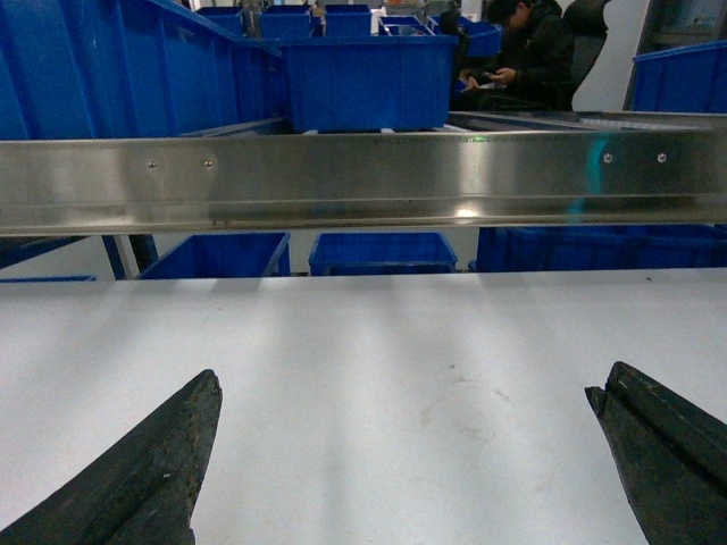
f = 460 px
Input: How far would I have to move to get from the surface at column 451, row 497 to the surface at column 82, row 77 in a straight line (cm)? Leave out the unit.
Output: 49.3
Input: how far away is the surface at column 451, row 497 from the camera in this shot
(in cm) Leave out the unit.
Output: 31.0
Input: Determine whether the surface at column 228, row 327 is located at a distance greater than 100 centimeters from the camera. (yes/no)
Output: No.
